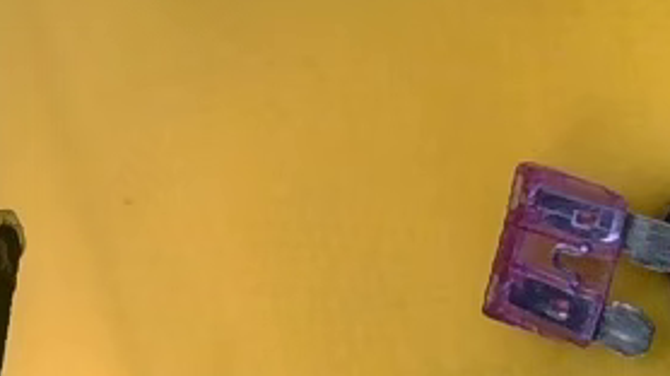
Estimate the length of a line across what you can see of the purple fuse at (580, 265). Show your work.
Physical size ≈ 1.6 cm
Edge pixels: (557, 338), (605, 189)
Size in the image = √((605 − 557)² + (338 − 189)²) = 157 px
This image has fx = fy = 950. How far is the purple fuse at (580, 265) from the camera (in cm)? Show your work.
Distance from the camera = focal length × physical size / size in the image = 950 × 1.6 / 157 = 9.7 cm
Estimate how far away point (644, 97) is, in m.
0.10
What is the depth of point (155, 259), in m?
0.16
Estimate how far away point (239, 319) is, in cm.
14.2
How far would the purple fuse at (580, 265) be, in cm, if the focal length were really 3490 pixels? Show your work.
Distance from the camera = focal length × physical size / size in the image = 3490 × 1.6 / 157 = 35.6 cm
